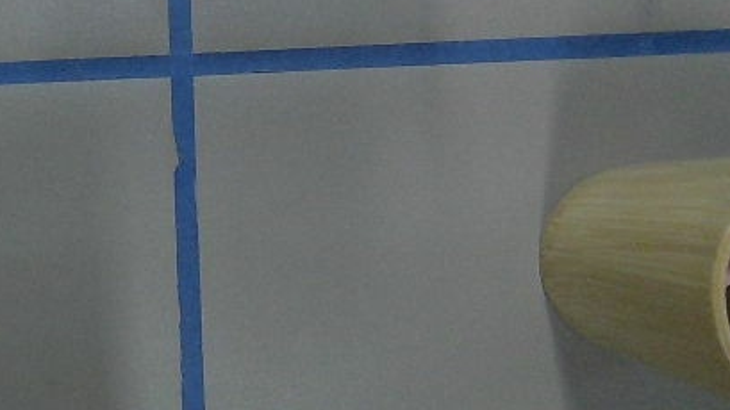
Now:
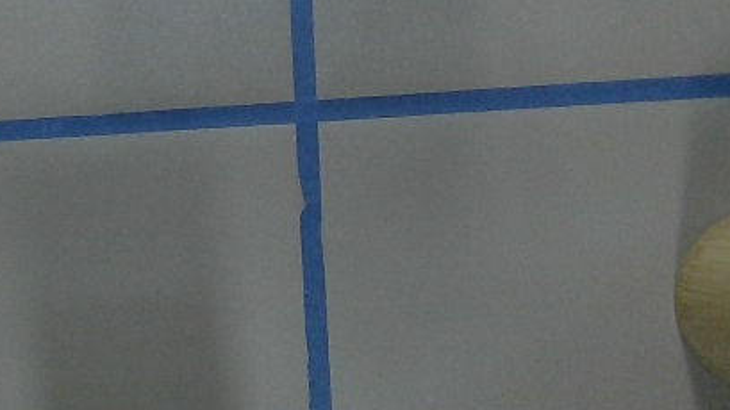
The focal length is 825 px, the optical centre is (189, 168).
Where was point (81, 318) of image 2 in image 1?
out of view
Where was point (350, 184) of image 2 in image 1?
[225, 140]
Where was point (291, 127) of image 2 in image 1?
[166, 81]
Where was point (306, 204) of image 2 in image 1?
[180, 160]
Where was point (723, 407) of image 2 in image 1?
[583, 362]
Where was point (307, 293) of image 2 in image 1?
[181, 251]
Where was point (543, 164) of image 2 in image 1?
[416, 122]
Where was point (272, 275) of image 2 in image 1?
[145, 233]
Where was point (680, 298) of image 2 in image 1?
[544, 255]
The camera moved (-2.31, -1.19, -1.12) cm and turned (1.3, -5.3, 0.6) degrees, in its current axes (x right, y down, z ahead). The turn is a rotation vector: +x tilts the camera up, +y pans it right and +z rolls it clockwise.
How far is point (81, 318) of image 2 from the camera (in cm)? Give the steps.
Match in image 1: out of view, so can't triangulate
Depth ≈ 39.0 cm
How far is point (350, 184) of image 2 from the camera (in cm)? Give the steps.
Match in image 1: (225, 140)
Lens distortion: small
Corrected for the turn = (225, 140) rotated by (-1.3, 5.3, -0.6) degrees = (302, 158)
Disparity in x = 302 - 350 = -48 px
Pixels from centre = 302 - 189 = 113 px
Depth = (focal length · move right - pixels from centre · move ahead) / disparity = (825 · (-2.31) - 113 · (-1.12)) / (-48) = (-1905.75 - (-126.56)) / (-48) = -1779.19 / (-48) = 37.1 cm
